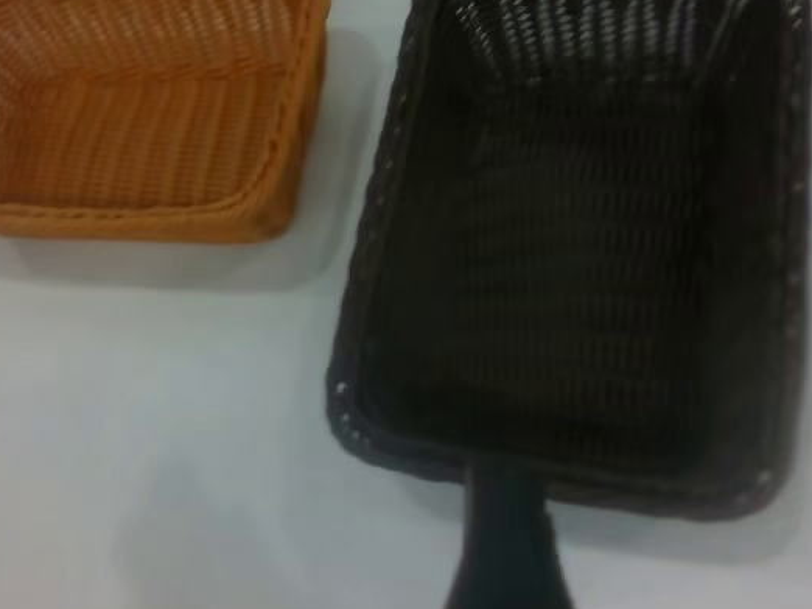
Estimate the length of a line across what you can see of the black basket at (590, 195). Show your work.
Actual size ≈ 19.9 cm
Opposite edges: (369, 181), (808, 237)
Apparent size = √((808 − 369)² + (237 − 181)²) = 443 px
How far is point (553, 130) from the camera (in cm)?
56.8
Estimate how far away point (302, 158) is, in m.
0.604
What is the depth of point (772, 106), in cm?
45.2
